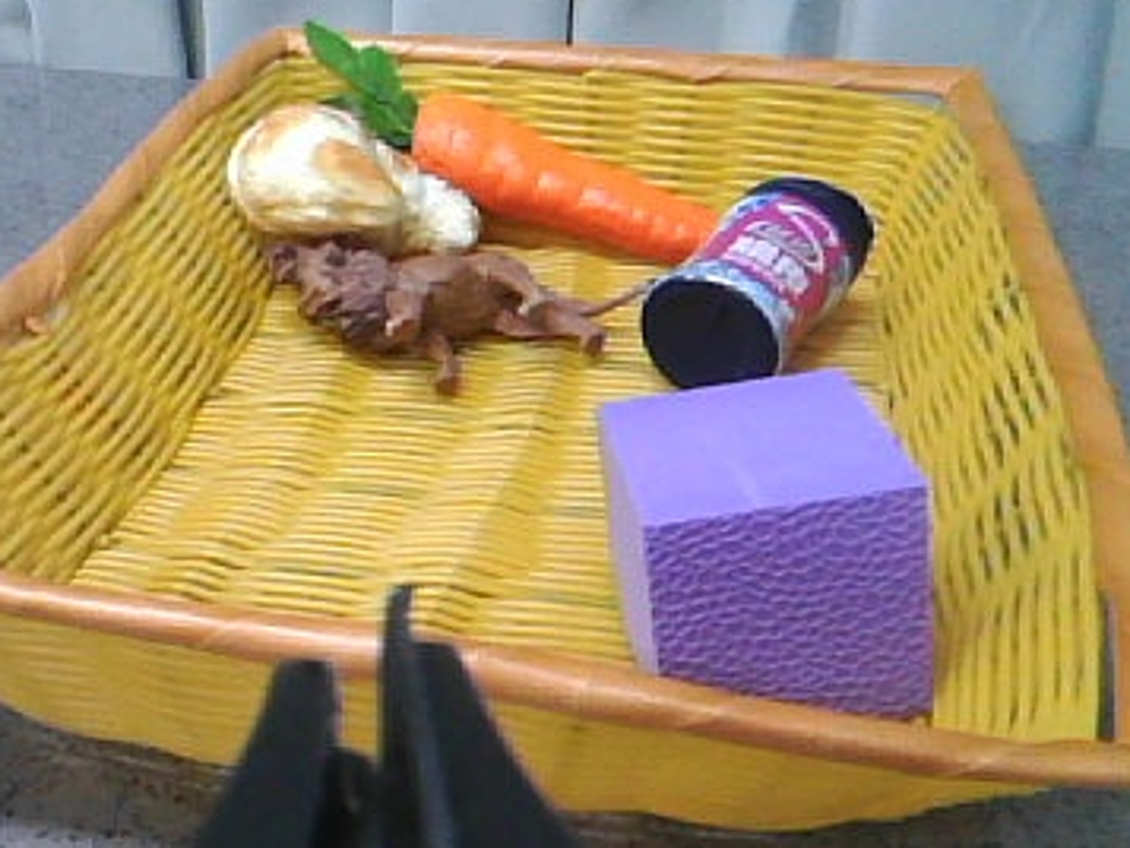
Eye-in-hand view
If the image is rotated 180 degrees, which side of the purple block at (770, 507) does the carrot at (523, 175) end up on: left or right?
A: left B: right
B
To make the carrot bump the purple block at (770, 507) by a sideways shove, should the shove go leftward or rightward, as the camera sees it?
A: rightward B: leftward
A
Rebuilding this photo as paper cutout layers, should the carrot be placed in front of the purple block at (770, 507)?
A: yes B: no
B
Tearing strips off a print of this image starting at its top, which of the carrot or the purple block at (770, 507) is torn away first?
A: the carrot B: the purple block
A
